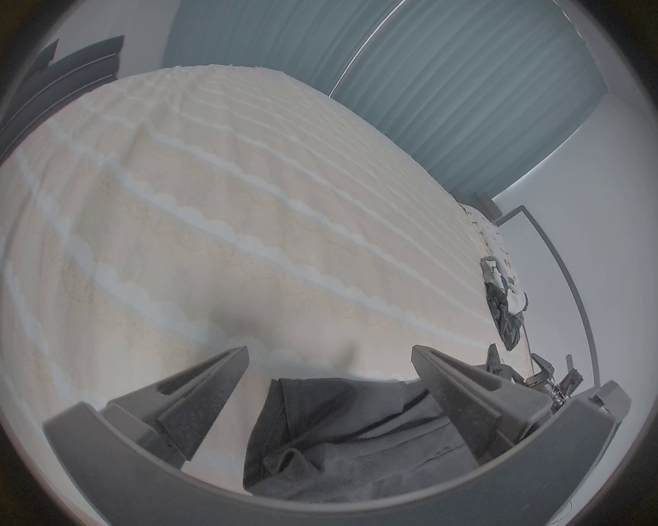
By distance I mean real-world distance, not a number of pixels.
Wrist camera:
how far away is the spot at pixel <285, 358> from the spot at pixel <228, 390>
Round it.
2 in
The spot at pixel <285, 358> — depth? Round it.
5 in
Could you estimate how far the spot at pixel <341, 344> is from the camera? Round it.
6 in
